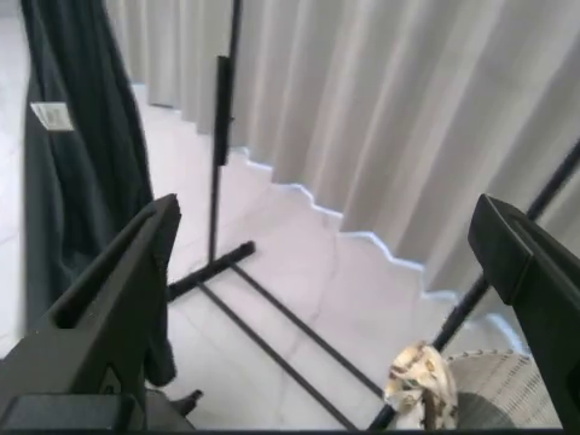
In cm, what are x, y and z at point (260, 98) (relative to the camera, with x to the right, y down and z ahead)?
(-13.4, -53.5, 175.6)

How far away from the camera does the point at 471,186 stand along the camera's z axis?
125.2cm

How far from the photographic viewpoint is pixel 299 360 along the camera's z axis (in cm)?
117.2

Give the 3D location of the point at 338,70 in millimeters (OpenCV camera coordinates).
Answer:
(181, -546, 1447)

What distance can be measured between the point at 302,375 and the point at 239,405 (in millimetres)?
199

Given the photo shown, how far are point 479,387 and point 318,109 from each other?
116.1cm

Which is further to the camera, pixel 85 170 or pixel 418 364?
pixel 418 364

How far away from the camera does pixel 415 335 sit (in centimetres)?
131.3

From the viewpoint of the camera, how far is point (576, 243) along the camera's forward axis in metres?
1.095

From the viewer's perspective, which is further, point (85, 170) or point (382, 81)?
point (382, 81)

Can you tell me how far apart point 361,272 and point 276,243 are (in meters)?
0.351

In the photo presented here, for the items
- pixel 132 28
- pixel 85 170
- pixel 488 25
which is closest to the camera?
pixel 85 170

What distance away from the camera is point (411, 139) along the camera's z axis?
4.441 ft

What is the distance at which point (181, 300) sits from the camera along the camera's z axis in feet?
4.159

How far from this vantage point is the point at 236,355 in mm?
1151

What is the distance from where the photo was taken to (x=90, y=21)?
0.410 metres

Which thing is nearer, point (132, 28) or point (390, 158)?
point (390, 158)

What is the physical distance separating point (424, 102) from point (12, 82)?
7.086 feet

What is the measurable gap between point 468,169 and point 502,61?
336mm

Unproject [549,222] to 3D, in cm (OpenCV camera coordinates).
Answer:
(73.9, 1.5, 109.4)

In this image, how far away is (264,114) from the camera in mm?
1784

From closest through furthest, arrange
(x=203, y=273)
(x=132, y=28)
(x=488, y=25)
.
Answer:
(x=488, y=25) < (x=203, y=273) < (x=132, y=28)

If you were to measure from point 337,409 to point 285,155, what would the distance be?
1.073 m
